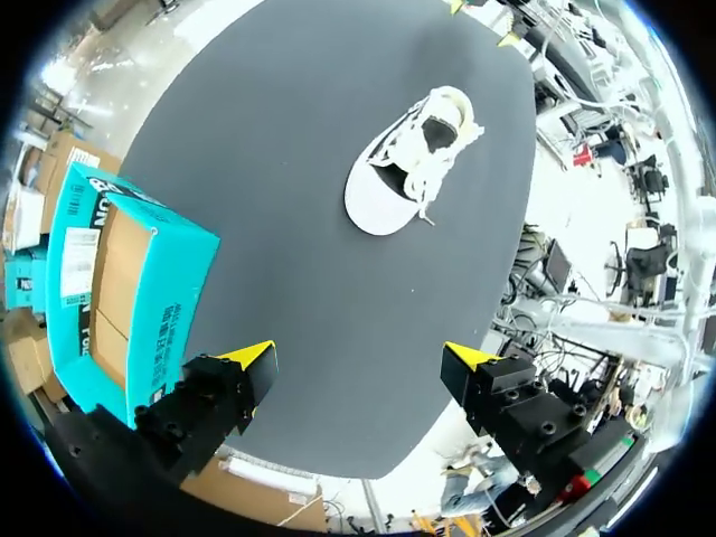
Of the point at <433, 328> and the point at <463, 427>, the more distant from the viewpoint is the point at <463, 427>.
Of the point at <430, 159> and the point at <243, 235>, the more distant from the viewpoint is the point at <243, 235>.
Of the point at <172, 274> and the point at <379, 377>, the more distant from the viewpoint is the point at <379, 377>.
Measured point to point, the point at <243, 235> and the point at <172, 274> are 11.3 cm apart.
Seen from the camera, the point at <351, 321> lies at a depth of 30.4 cm.
